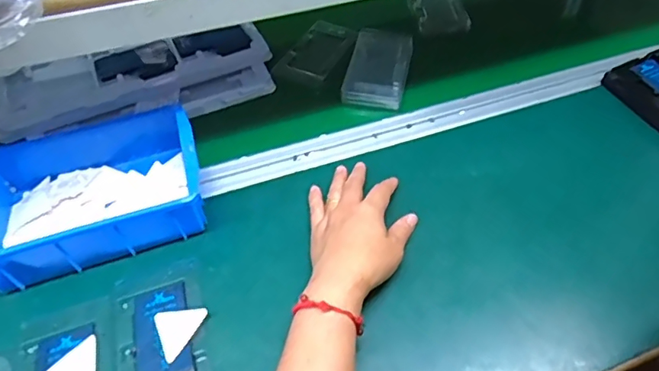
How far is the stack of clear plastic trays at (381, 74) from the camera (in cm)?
66.8
